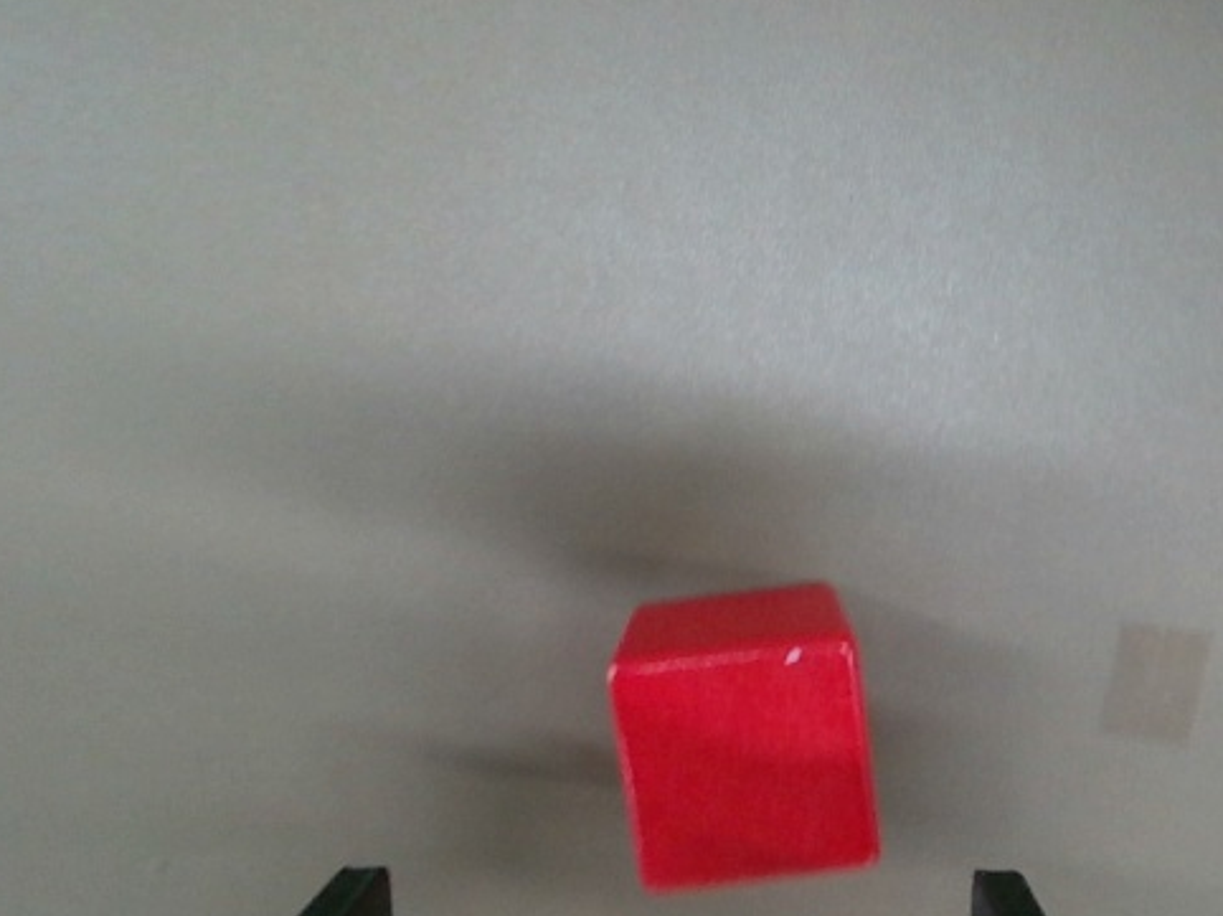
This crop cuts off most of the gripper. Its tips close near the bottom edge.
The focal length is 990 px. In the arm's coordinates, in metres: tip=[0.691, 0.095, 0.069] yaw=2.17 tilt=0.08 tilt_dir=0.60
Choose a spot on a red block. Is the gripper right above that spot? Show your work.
Red block: at (742, 726)
Where the gripper would land: (695, 796)
Gap right in the picture ~ 0.010 m
Gap up in the picture ~ 0.015 m
Picture right, in the arm's axes = (cos(yaw), sin(yaw)) = (cos(2.17), sin(2.17)) = (-0.564, 0.826)
Picture up, in the arm's axes = (-sin(yaw), cos(yaw)) = (-0.826, -0.564)
Move = gap right * picture right + gap up * picture up = 0.010 * (-0.564, 0.826) + 0.015 * (-0.826, -0.564) = (-0.018, 0.000) m
Goal = tip + move = (0.691, 0.095) + (-0.018, 0.000) = (0.673, 0.095) m
Distance to move = sqrt((-0.018)**2 + 0.000**2) = 0.018 m
Lined up (within 0.02 m)? 0.018 < 0.02, so yes
